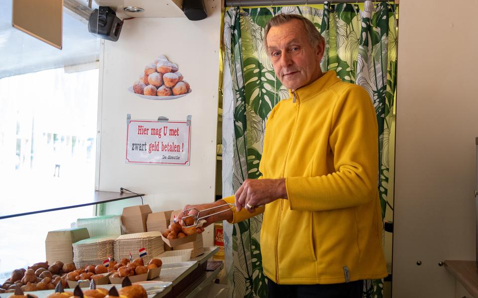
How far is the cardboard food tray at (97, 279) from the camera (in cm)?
165.6
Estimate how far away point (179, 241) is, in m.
1.995
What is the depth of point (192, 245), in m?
2.307
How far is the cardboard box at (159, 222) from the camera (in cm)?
245.7
